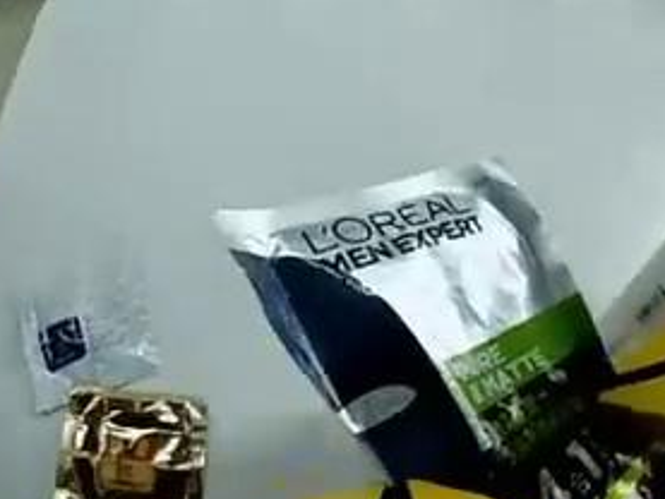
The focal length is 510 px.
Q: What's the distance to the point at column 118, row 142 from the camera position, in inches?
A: roughly 11.7 in
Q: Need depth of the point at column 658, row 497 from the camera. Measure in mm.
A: roughly 127 mm
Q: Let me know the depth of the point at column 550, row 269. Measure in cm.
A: roughly 17.0 cm
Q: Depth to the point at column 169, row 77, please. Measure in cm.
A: roughly 34.7 cm
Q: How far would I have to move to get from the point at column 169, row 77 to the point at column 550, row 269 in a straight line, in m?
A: roughly 0.299 m
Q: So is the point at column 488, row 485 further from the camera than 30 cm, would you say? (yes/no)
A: no
